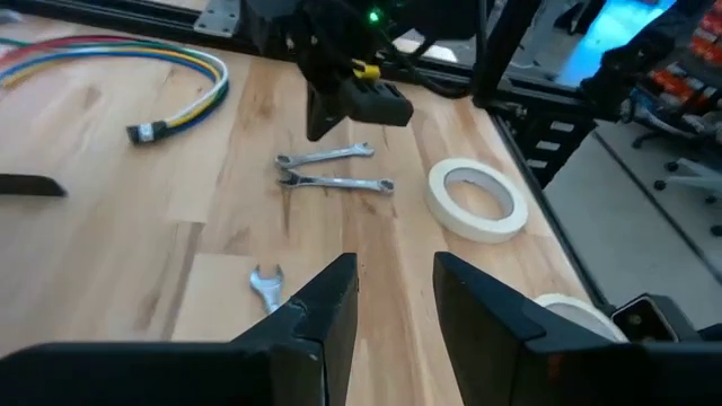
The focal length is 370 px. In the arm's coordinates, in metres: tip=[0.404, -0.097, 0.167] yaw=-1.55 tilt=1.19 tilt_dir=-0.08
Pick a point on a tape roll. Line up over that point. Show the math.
Tape roll: at (457, 169)
Going straight down, the gripper lands: below the image
Offset right in the image ≈ 0.132 m
Offset up in the image ≈ 0.269 m
Image right, in the arm's axes = (cos(yaw), sin(yaw)) = (cos(-1.55), sin(-1.55)) = (0.021, -1.000)
Image up, in the arm's axes = (-sin(yaw), cos(yaw)) = (1.000, 0.021)
Move = offset right × image right + offset up × image up = 0.132 × (0.021, -1.000) + 0.269 × (1.000, 0.021) = (0.272, -0.126) m
Target = tip + move = (0.404, -0.097) + (0.272, -0.126) = (0.676, -0.223) m
Length of the move = √(0.272² + (-0.126)²) = 0.300 m
Already lined up (within 0.02 m)? 0.300 ≥ 0.02, so no
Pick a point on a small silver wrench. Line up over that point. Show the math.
Small silver wrench: at (266, 287)
Going straight down, the gripper lands: below the image
Offset right in the image ≈ -0.049 m
Offset up in the image ≈ 0.096 m
Image right, in the arm's axes = (cos(yaw), sin(yaw)) = (cos(-1.55), sin(-1.55)) = (0.021, -1.000)
Image up, in the arm's axes = (-sin(yaw), cos(yaw)) = (1.000, 0.021)
Move = offset right × image right + offset up × image up = -0.049 × (0.021, -1.000) + 0.096 × (1.000, 0.021) = (0.095, 0.051) m
Target = tip + move = (0.404, -0.097) + (0.095, 0.051) = (0.499, -0.046) m
Length of the move = √(0.095² + 0.051²) = 0.108 m
Already lined up (within 0.02 m)? 0.108 ≥ 0.02, so no
